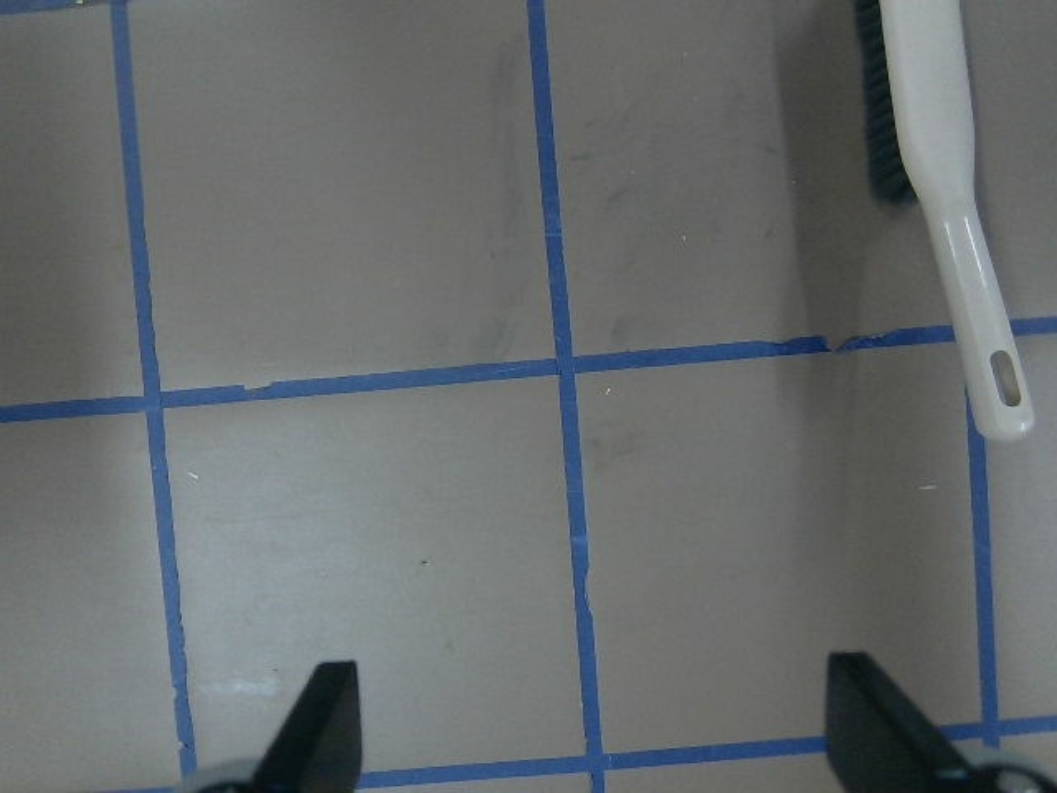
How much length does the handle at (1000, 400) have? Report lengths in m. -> 0.119 m.
